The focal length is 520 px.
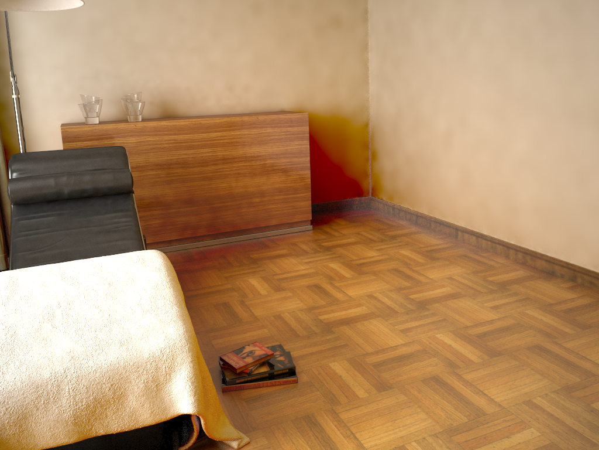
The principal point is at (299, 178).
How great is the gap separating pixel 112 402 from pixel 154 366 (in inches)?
5.4

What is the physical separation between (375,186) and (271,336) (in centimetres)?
249

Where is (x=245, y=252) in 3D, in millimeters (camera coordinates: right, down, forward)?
(-366, 499, 3497)

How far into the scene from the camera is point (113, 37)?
3.62 meters

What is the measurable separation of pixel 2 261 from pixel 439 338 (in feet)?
8.75

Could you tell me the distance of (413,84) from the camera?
3.91m

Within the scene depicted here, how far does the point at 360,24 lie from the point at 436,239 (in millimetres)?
1932

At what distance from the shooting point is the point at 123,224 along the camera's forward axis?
2554 mm

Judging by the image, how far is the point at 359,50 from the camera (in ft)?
14.4

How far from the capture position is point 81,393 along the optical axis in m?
1.38

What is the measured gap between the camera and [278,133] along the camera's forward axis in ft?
12.3

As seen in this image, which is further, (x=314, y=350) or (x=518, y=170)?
(x=518, y=170)

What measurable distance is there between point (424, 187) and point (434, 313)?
159 cm

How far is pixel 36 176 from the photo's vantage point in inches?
99.0

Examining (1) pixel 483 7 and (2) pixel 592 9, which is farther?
(1) pixel 483 7

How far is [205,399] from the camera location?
155cm

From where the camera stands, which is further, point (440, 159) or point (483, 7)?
point (440, 159)

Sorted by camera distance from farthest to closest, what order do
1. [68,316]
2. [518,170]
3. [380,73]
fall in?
[380,73]
[518,170]
[68,316]

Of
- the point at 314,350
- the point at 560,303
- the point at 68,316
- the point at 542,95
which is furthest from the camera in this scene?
the point at 542,95

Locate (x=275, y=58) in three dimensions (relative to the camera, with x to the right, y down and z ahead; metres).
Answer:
(-0.19, -0.95, 4.11)

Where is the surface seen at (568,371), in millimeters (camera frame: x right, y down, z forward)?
(1014, 724, 1944)

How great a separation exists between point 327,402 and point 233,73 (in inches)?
109

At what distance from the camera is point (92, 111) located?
3320 mm
